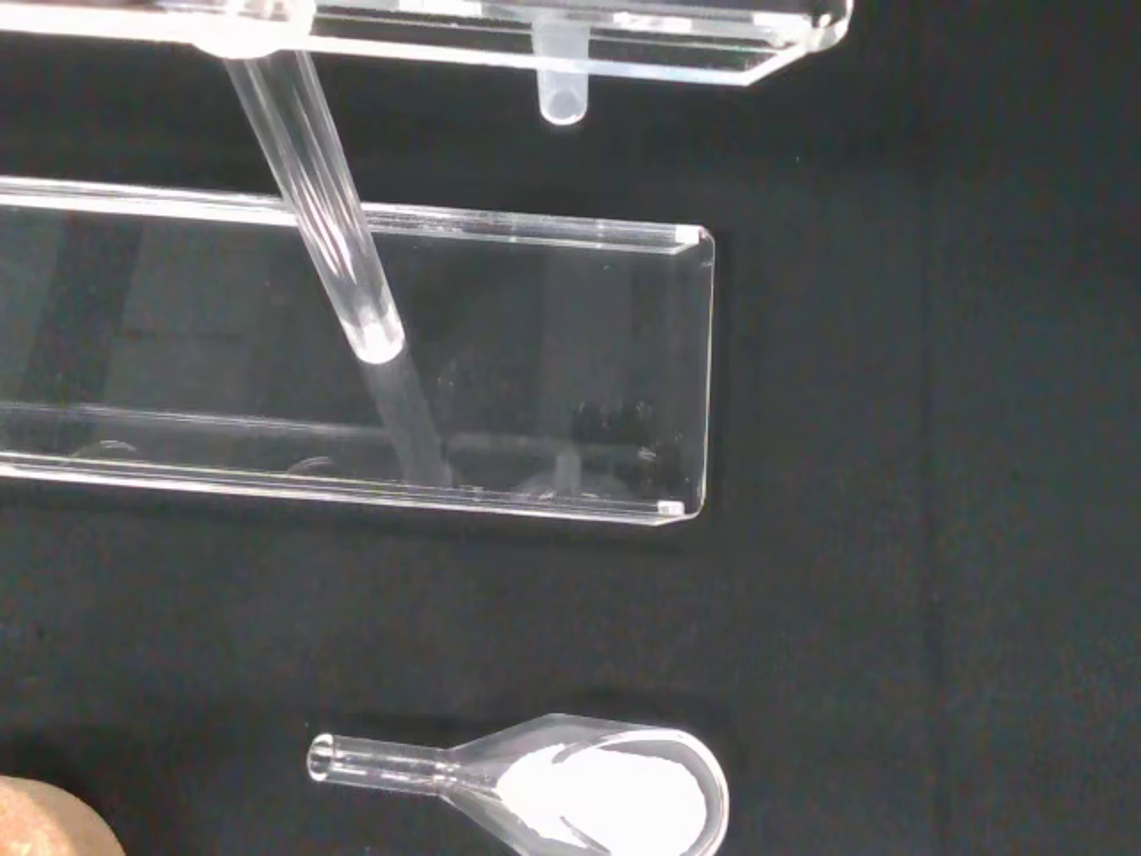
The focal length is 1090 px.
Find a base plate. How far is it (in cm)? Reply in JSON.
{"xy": [589, 355], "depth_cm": 33.0}
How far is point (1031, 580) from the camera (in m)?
0.305
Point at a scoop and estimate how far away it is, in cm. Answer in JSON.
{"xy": [571, 794], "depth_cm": 27.5}
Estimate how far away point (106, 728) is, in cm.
29.0
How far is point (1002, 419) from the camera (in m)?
0.323
